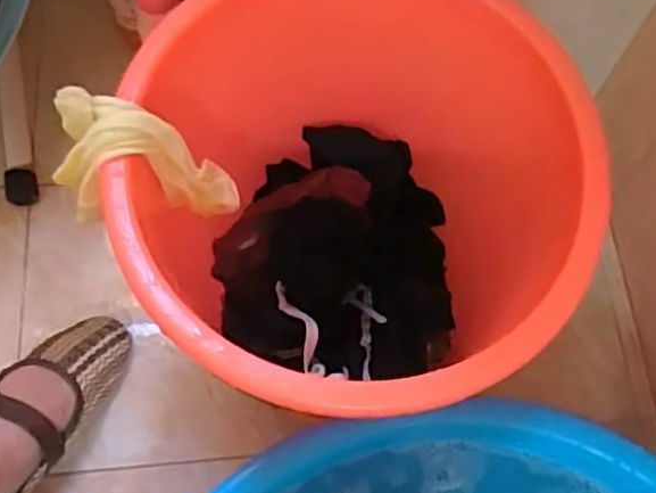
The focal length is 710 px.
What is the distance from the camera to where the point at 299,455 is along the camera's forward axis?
50.6 centimetres

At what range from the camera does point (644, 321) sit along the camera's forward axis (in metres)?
0.711

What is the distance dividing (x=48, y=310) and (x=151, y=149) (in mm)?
333

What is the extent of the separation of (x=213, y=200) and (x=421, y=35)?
21.0 centimetres

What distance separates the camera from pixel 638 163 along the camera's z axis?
2.274 ft

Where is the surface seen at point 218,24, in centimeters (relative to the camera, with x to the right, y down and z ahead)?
(-7.5, -15.2, 49.1)

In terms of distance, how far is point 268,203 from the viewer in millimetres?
648

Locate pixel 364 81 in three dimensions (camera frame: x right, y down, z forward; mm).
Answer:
(31, -142, 612)

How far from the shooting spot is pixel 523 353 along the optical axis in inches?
15.68

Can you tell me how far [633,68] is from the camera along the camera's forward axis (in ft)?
2.299

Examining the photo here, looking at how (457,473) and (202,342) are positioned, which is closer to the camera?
(202,342)

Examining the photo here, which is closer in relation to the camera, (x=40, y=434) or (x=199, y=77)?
(x=199, y=77)

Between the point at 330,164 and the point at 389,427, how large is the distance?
25.5 cm

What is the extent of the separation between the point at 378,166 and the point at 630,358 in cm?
32.4

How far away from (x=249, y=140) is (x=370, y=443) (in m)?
0.282

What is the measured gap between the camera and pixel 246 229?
25.57 inches

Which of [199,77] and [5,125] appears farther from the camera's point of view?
[5,125]

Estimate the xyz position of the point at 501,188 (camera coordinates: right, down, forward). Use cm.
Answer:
(16.3, -5.4, 66.6)

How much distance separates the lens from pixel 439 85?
24.03 inches

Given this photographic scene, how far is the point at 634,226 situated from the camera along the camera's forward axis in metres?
0.716

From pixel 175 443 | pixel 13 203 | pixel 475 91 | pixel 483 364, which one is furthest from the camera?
pixel 13 203

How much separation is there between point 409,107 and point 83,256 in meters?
0.363

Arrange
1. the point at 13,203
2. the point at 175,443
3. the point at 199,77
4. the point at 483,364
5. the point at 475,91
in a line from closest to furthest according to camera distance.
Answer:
the point at 483,364
the point at 199,77
the point at 475,91
the point at 175,443
the point at 13,203
